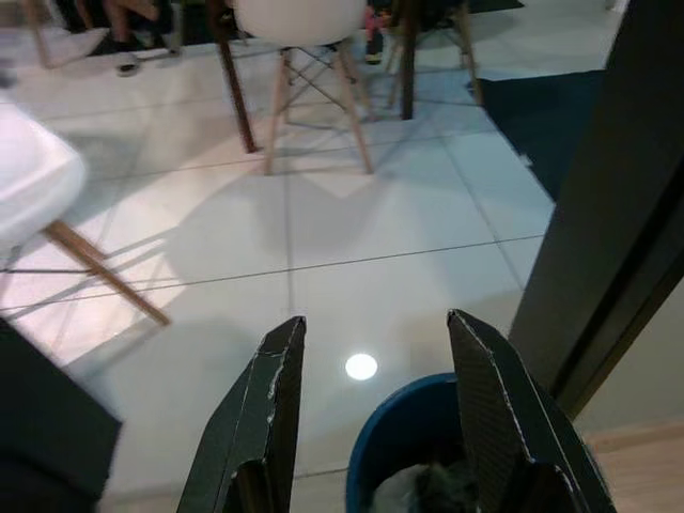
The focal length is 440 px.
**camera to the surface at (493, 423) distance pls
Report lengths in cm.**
8.0

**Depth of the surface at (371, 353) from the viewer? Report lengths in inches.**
36.3

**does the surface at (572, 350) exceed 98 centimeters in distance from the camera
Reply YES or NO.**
NO

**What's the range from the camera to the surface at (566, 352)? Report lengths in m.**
0.617

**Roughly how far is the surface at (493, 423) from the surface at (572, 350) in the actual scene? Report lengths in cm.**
60.5

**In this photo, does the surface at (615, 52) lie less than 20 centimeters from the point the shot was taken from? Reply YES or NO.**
NO

